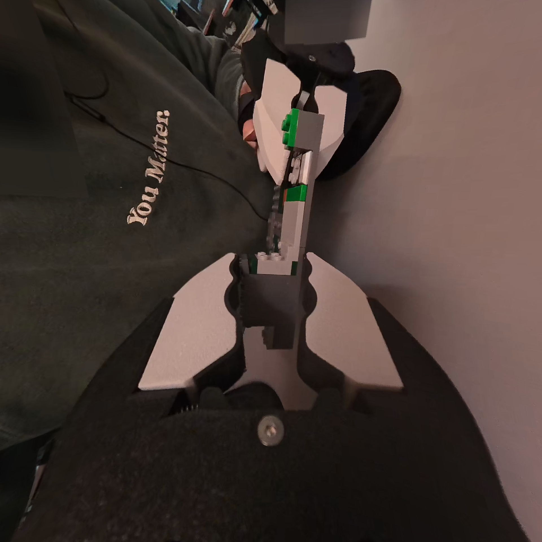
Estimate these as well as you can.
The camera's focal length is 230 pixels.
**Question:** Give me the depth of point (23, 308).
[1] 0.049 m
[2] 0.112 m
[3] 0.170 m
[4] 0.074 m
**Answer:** [3]

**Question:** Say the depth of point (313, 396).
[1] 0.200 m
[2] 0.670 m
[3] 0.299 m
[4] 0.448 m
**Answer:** [1]

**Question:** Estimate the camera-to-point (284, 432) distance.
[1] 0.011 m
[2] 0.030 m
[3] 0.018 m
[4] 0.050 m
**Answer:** [4]

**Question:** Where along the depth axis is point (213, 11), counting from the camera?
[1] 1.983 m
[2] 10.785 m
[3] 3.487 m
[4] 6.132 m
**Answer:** [3]

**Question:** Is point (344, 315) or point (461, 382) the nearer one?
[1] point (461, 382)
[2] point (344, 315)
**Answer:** [2]

